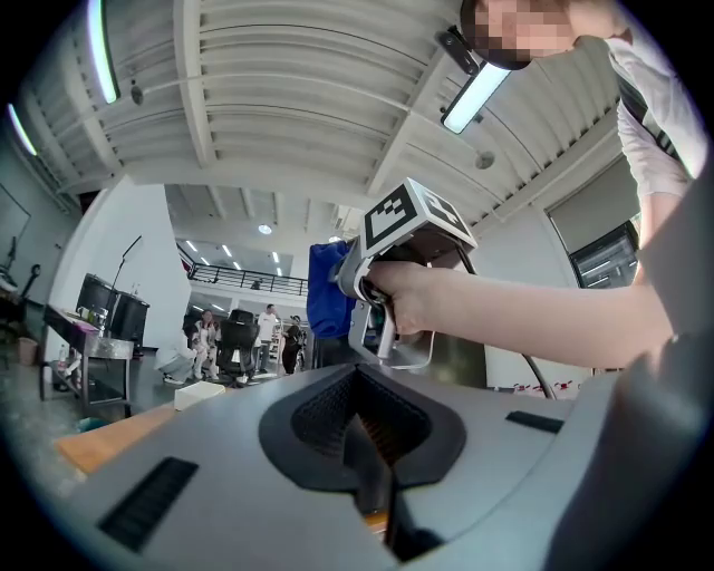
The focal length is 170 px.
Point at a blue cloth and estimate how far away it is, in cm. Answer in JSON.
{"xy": [330, 308], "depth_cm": 22.8}
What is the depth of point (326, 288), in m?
0.245
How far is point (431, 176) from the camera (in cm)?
177.5
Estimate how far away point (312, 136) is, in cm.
136.0
